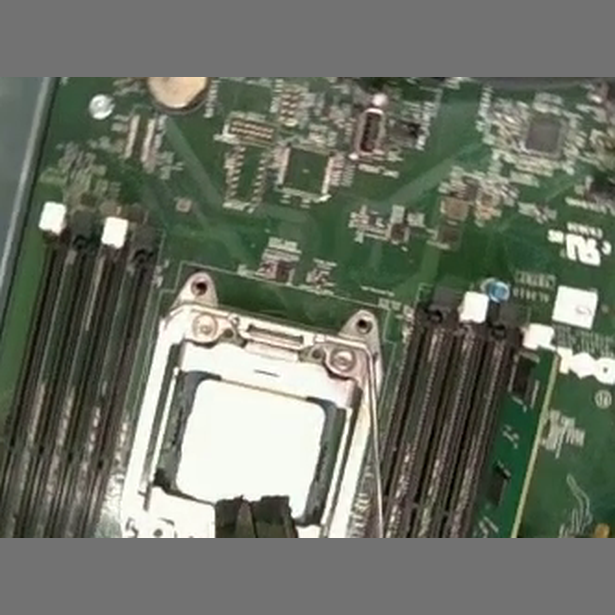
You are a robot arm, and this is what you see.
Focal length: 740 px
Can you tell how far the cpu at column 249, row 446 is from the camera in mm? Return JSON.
{"answer_mm": 243}
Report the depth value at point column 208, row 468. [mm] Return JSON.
{"answer_mm": 243}
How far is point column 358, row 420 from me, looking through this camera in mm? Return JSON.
{"answer_mm": 250}
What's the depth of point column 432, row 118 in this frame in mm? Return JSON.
{"answer_mm": 247}
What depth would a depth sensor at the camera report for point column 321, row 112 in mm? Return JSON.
{"answer_mm": 244}
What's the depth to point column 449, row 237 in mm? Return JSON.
{"answer_mm": 250}
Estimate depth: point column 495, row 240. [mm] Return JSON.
{"answer_mm": 252}
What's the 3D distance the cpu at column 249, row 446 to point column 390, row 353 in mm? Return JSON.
{"answer_mm": 55}
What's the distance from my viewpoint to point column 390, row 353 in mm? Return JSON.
{"answer_mm": 252}
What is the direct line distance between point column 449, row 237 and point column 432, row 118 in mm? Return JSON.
{"answer_mm": 40}
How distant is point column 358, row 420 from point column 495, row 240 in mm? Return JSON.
{"answer_mm": 75}
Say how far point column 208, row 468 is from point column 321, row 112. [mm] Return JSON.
{"answer_mm": 123}
